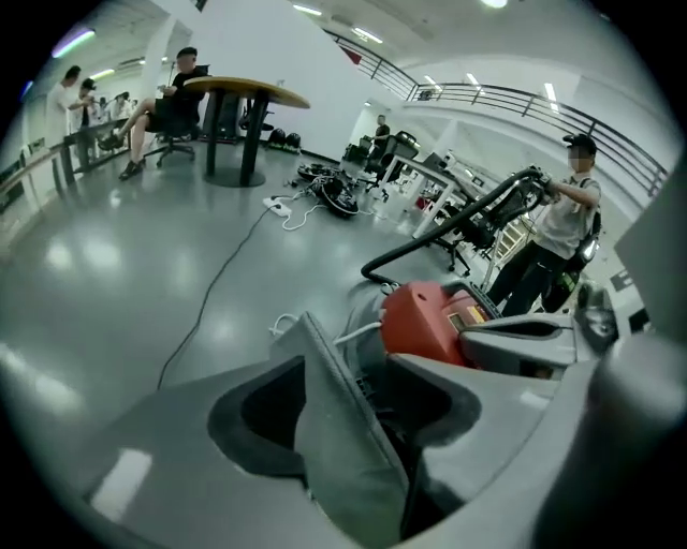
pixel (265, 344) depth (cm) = 44.1
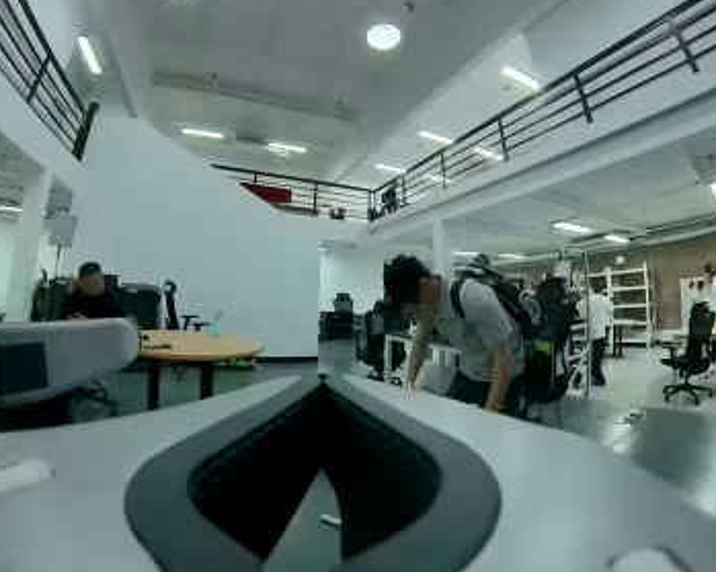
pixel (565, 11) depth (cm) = 248.8
